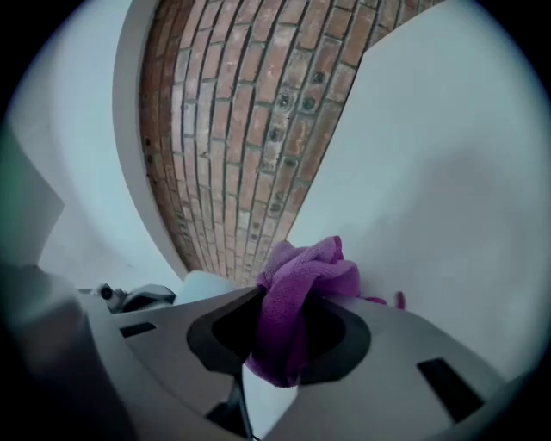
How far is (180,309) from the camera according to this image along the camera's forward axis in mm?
51

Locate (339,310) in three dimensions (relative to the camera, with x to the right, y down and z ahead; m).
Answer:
(0.035, 0.050, 0.062)

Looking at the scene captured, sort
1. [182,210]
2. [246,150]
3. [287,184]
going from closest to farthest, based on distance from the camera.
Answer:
[246,150], [287,184], [182,210]

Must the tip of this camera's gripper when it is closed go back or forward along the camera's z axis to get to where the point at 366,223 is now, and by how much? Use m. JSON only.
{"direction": "forward", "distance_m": 0.058}

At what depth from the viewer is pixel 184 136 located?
1.106 feet

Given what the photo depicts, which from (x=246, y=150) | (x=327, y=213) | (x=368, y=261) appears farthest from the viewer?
(x=246, y=150)

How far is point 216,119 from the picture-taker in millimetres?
304

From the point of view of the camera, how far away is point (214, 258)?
817 mm

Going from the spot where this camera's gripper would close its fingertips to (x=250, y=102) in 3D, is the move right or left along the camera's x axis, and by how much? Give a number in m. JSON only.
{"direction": "left", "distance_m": 0.067}

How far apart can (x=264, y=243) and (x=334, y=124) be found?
1.809 ft

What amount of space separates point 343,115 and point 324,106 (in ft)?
0.19

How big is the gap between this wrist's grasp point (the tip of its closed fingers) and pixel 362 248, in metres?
0.14

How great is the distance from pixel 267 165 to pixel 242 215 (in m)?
0.24

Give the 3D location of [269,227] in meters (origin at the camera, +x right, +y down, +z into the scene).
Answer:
(-0.037, 0.020, 0.562)

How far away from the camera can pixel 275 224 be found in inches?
21.48

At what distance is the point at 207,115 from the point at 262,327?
500 millimetres

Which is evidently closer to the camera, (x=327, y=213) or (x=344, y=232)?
(x=344, y=232)

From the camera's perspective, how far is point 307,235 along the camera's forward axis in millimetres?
366

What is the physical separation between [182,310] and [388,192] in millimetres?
220

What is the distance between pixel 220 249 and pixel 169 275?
625mm

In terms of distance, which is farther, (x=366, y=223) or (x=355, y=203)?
(x=355, y=203)

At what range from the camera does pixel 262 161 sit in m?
0.38

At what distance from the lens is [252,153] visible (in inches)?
14.46

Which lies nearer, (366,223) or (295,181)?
(366,223)

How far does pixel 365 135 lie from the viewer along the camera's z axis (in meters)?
0.18

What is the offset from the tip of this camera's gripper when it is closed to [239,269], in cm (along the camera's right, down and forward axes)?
(-26.3, 26.8, 75.4)

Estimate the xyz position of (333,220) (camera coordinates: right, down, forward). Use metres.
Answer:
(0.111, -0.007, 0.251)
